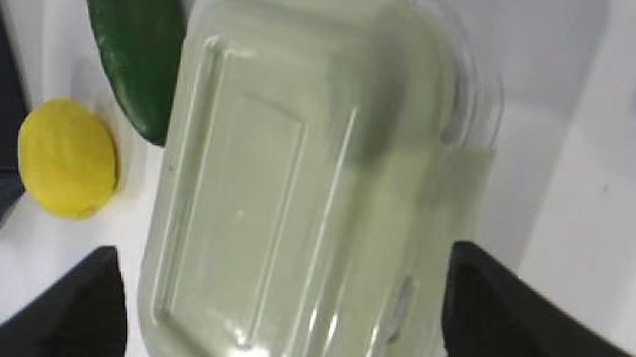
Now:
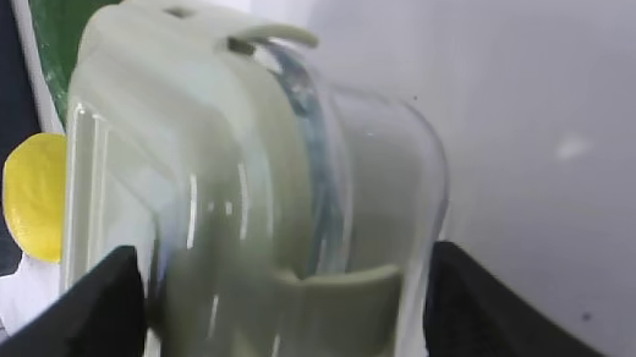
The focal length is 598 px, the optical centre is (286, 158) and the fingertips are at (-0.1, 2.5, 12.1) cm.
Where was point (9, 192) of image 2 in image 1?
[28, 151]
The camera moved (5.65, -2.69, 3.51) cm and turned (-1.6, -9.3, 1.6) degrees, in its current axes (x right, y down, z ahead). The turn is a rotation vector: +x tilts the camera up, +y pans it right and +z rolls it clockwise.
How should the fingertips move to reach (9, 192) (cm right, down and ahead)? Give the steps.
Same point in image 1: (28, 151)
Lens distortion: small
With the camera's turn undone = (28, 151) rotated by (1.6, 9.3, -1.6) degrees = (136, 141)
Parallax in x = 136 - 9 = 127 px
Pixels from centre = 136 - 286 = -150 px
Depth = (focal length * move right - pixels from centre * move ahead) / parallax = (598 * 5.65 - (-150) * 3.51) / 127 = (3378.7 - (-526.5)) / 127 = 3905.2 / 127 = 30.7 cm
Right of the camera: about -14.1 cm
Down from the camera: about 1.7 cm
From the fingertips = (right, down, depth) - fingertips = (-14.1, 1.7, 30.7) - (-0.1, 2.5, 12.1) = (-14.0, -0.8, 18.6) cm
Would the fingertips close on that exact spot? no
